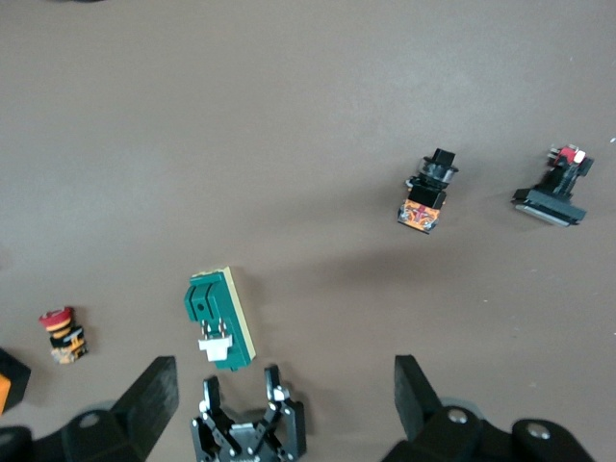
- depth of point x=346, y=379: 443 mm
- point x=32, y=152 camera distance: 484 mm
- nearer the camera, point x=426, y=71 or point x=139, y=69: point x=426, y=71
